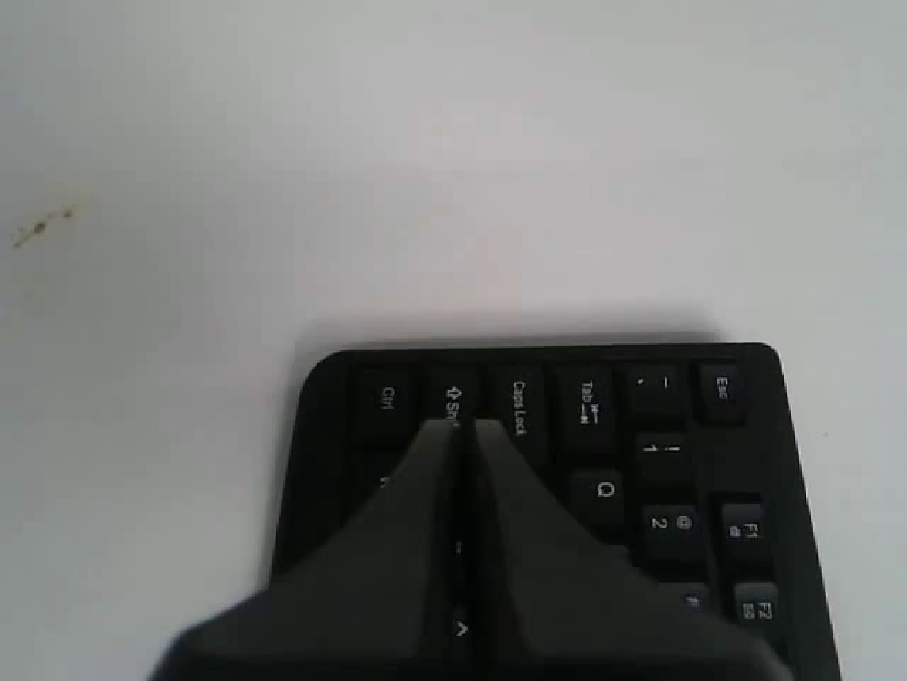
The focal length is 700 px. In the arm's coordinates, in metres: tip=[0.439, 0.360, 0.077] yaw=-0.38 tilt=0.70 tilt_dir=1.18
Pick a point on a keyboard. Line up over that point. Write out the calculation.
Keyboard: at (662, 443)
Going straight down, the gripper lands at: (449, 529)
Gap right in the image ≈ 0.058 m
Gap up in the image ≈ 0.022 m
Image right, in the arm's axes = (cos(yaw), sin(yaw)) = (cos(-0.38), sin(-0.38)) = (0.929, -0.371)
Image up, in the arm's axes = (-sin(yaw), cos(yaw)) = (0.371, 0.929)
Move = gap right × image right + gap up × image up = 0.058 × (0.929, -0.371) + 0.022 × (0.371, 0.929) = (0.062, -0.001) m
New position = tip + move = (0.439, 0.360) + (0.062, -0.001) = (0.501, 0.359) m
Length of the move = √(0.062² + (-0.001)²) = 0.062 m
Lined up before the move (within 0.02 m)? 0.062 ≥ 0.02, so no
